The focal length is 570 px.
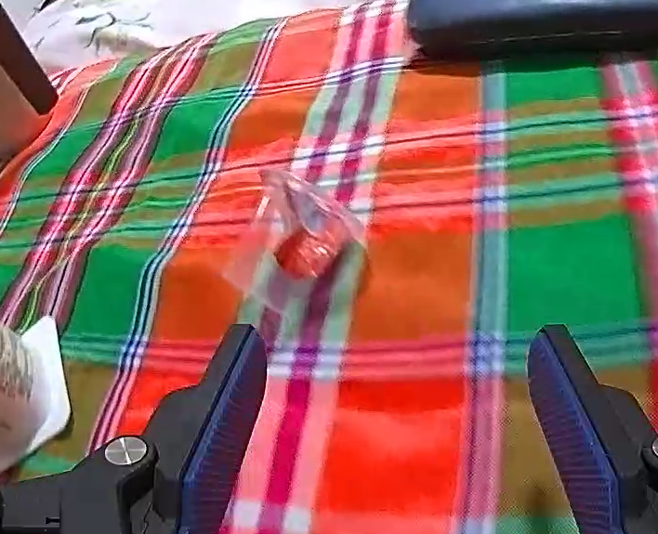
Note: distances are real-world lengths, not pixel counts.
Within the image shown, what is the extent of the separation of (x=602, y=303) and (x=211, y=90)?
247 millimetres

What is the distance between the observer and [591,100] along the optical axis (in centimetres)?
21.0

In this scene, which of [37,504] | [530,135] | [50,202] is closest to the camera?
[37,504]

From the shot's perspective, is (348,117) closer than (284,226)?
No

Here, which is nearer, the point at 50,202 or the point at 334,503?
the point at 334,503

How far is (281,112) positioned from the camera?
0.909ft

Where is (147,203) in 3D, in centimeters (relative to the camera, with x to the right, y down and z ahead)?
(-9.0, -2.9, 27.2)

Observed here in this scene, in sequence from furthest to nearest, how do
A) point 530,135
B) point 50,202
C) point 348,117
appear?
point 50,202 → point 348,117 → point 530,135

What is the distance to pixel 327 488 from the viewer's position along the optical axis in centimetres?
15.8

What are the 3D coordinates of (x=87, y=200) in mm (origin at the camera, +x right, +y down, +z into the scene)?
(-135, -34, 297)

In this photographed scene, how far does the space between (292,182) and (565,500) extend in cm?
13.2

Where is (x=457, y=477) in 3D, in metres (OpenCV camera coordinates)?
(0.034, 0.058, 0.146)

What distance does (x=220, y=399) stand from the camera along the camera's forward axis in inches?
3.74

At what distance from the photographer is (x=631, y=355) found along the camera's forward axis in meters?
0.146

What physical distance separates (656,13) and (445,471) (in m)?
0.211

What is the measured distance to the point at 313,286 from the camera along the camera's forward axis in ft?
0.673

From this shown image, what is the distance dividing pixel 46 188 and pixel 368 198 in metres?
0.215

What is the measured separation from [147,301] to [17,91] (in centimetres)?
24.2

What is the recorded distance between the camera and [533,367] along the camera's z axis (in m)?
0.110

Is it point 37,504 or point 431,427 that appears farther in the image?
point 431,427

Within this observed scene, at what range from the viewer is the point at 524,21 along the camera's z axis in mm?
233

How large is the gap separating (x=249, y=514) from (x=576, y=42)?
0.761ft

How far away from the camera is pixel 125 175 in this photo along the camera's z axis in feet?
0.976
